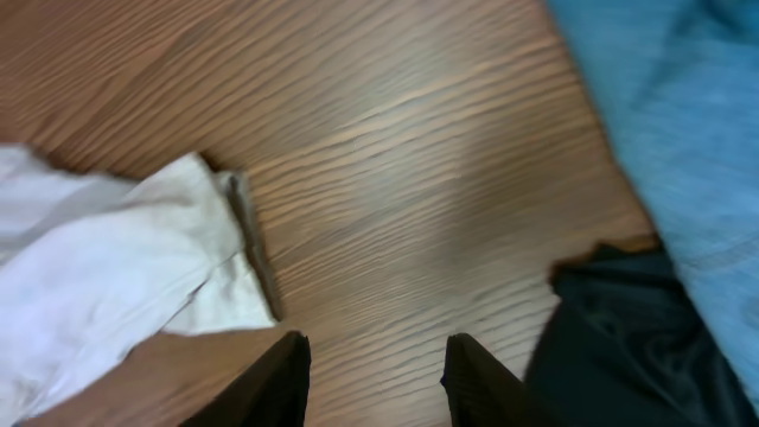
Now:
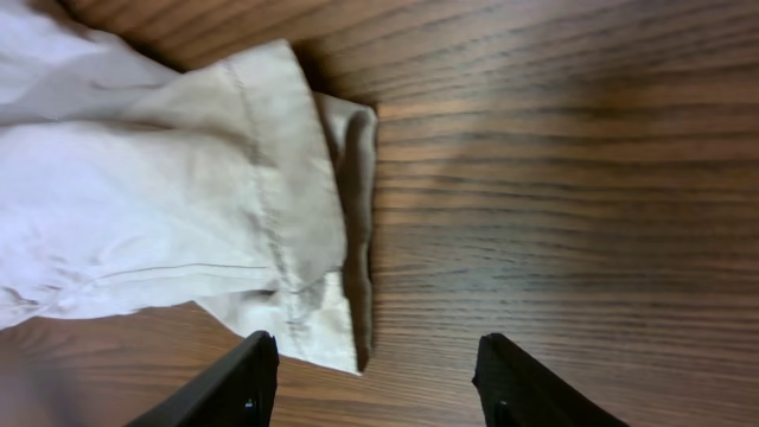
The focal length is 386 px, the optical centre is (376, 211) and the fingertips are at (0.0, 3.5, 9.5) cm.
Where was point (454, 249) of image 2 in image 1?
[300, 231]
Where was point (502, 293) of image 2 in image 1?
[331, 245]
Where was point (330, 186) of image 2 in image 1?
[227, 208]
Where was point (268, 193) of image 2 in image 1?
[194, 218]
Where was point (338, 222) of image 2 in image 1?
[236, 224]
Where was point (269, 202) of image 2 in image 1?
[196, 222]
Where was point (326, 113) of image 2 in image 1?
[220, 178]
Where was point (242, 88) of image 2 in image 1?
[174, 177]
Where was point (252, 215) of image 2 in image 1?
[188, 231]
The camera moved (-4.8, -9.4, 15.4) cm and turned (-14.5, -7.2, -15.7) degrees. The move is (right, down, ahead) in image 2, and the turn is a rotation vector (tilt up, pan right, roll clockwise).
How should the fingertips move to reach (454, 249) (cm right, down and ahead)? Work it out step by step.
Same point in image 1: (300, 231)
Lens distortion: small
Corrected for the turn = (300, 231) rotated by (14.5, 7.2, 15.7) degrees = (359, 119)
Parallax in y = 119 − 249 = -130 px
Pixels from centre = 119 − 211 = -92 px
Depth = (focal length × move down − pixels from centre × move ahead) ÷ parallax = (386 × (-9.4) − (-92) × 15.4) ÷ (-130) = (-3628.4 − (-1416.8)) ÷ (-130) = -2211.6 ÷ (-130) = 17.0 cm
Right of the camera = (x − centre x) × depth ÷ focal length = (454 − 376) × 17.0 ÷ 386 = 3.4 cm
Down from the camera = (y − centre y) × depth ÷ focal length = (249 − 211) × 17.0 ÷ 386 = 1.7 cm
Offset = (right, down, depth) − fingertips = (3.4, 1.7, 17.0) − (0.0, 3.5, 9.5) = (3.4, -1.8, 7.5) cm
Between the fingers? no
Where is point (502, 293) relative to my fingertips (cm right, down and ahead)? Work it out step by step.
Same point in image 1: (331, 245)
Lens distortion: small
Corrected for the turn = (331, 245) rotated by (14.5, 7.2, 15.7) degrees = (385, 141)
Parallax in y = 141 − 293 = -152 px
Pixels from centre = 141 − 211 = -70 px
Depth = (focal length × move down − pixels from centre × move ahead) ÷ parallax = (386 × (-9.4) − (-70) × 15.4) ÷ (-152) = (-3628.4 − (-1078)) ÷ (-152) = -2550.4 ÷ (-152) = 16.8 cm
Right of the camera = (x − centre x) × depth ÷ focal length = (502 − 376) × 16.8 ÷ 386 = 5.5 cm
Down from the camera = (y − centre y) × depth ÷ focal length = (293 − 211) × 16.8 ÷ 386 = 3.6 cm
Offset = (right, down, depth) − fingertips = (5.5, 3.6, 16.8) − (0.0, 3.5, 9.5) = (5.5, 0.1, 7.3) cm
Between the fingers? no
